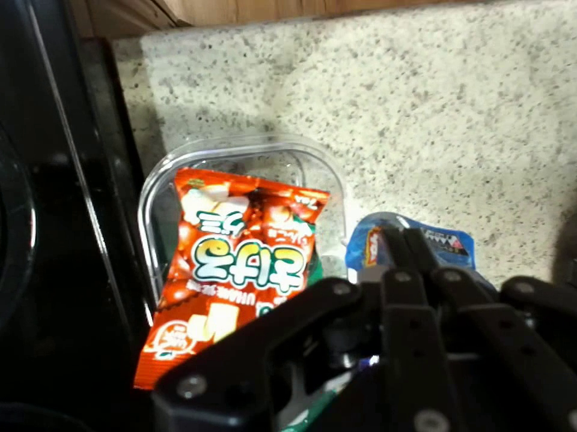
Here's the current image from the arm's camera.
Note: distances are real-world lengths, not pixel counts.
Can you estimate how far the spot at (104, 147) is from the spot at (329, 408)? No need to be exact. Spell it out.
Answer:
Twenty-three centimetres
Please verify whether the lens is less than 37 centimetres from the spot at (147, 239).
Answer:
Yes
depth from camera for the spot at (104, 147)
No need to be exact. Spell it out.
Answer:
Twenty-seven centimetres
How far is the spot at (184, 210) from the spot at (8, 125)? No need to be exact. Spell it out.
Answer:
Eleven centimetres
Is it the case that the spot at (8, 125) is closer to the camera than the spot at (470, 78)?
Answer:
Yes
